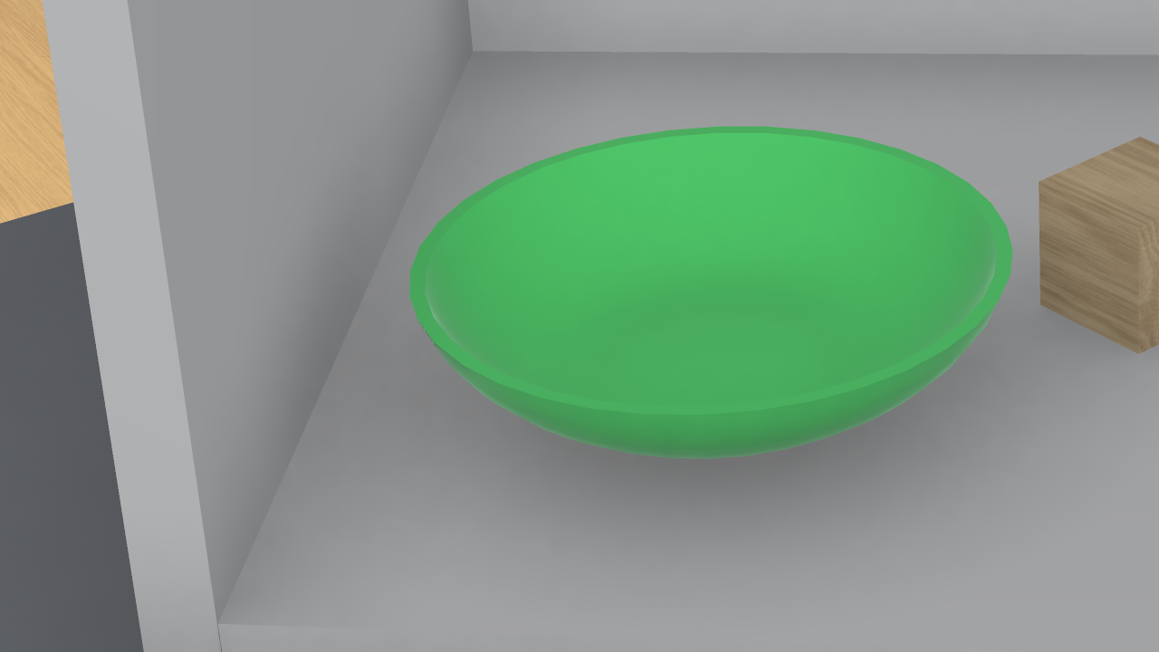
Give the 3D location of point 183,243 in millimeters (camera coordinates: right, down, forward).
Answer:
(-67, -14, 634)

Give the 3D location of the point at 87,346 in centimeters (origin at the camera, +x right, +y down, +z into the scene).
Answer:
(-10.3, 0.4, 78.2)

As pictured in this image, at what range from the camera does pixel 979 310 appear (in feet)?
2.249

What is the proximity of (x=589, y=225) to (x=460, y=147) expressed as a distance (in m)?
0.075

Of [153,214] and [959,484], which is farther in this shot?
[959,484]

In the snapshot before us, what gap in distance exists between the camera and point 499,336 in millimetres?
724

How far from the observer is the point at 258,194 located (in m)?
0.681

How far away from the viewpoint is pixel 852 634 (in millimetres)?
643

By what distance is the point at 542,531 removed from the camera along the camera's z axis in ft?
2.228

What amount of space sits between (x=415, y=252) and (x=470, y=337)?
0.066m

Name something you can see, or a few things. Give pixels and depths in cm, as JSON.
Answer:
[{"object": "bowl", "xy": [712, 287], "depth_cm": 74.6}]

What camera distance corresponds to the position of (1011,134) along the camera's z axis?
80.5 centimetres

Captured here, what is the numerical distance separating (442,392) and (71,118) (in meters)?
0.135

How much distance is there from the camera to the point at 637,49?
855 mm

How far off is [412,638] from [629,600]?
3.9 centimetres

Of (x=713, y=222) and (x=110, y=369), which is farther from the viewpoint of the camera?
(x=713, y=222)

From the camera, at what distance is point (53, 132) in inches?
112.67

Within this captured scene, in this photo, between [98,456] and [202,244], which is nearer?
[202,244]
